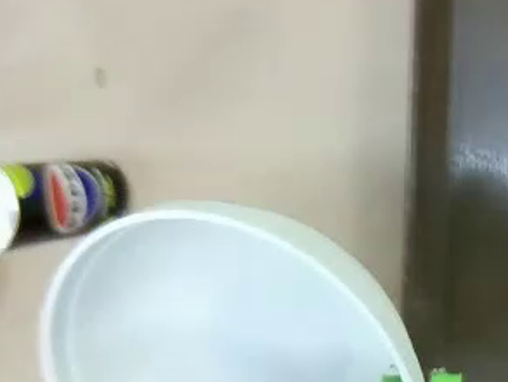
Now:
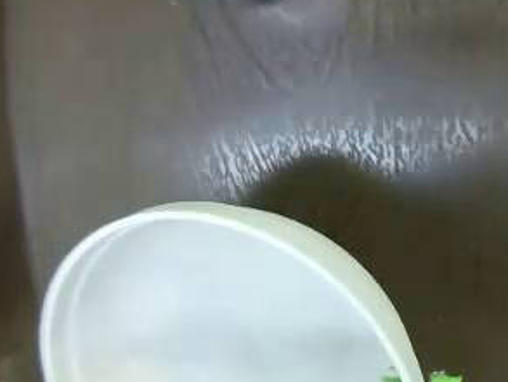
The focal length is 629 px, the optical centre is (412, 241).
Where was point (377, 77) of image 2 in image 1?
out of view
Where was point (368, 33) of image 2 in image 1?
out of view
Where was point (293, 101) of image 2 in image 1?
out of view
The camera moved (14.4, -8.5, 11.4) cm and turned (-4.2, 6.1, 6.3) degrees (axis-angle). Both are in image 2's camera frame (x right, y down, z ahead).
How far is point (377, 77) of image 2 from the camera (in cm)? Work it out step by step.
In image 1: out of view, so can't triangulate
Estimated depth ≈ 21.9 cm
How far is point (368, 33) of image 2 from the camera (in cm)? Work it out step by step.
In image 1: out of view, so can't triangulate
Estimated depth ≈ 21.6 cm
